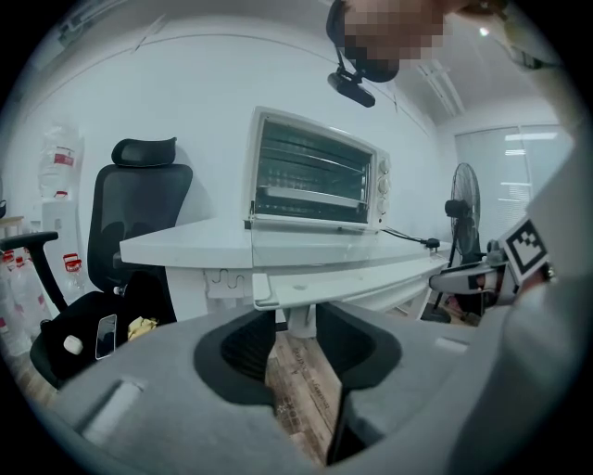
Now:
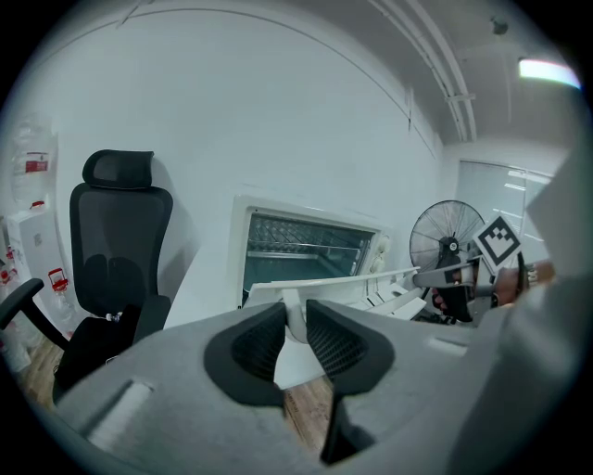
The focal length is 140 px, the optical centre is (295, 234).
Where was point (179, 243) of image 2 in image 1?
[196, 217]
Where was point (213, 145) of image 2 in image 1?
[226, 132]
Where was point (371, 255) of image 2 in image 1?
[374, 174]
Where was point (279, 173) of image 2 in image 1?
hidden
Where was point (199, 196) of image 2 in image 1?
[215, 173]
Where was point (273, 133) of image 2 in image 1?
hidden
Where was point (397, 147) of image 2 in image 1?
[388, 126]
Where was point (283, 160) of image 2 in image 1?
hidden
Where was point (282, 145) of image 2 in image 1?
hidden
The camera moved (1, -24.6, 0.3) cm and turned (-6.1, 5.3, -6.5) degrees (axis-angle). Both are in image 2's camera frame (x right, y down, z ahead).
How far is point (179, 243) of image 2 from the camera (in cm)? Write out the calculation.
Same point in image 1: (196, 217)
Lens distortion: too large to triangulate
Depth by eye ≈ 54.7 cm
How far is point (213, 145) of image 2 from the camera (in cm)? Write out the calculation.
Same point in image 1: (226, 132)
Lens distortion: too large to triangulate
Depth by eye ≈ 49.5 cm
